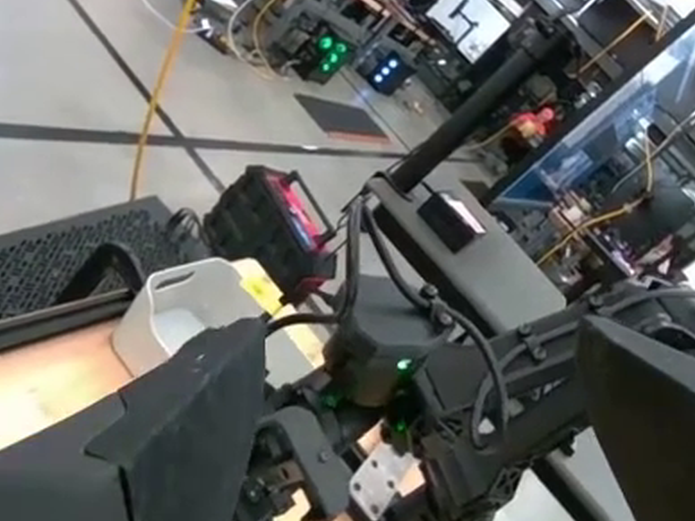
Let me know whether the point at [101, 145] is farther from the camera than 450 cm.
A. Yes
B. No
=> B
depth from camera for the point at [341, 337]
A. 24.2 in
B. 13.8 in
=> B
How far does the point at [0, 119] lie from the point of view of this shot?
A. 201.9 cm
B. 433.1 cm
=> A
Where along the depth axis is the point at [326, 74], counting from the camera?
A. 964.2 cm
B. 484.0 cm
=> B
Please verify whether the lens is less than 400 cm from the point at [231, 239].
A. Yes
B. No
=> A
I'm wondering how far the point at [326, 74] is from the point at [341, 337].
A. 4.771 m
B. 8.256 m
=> A
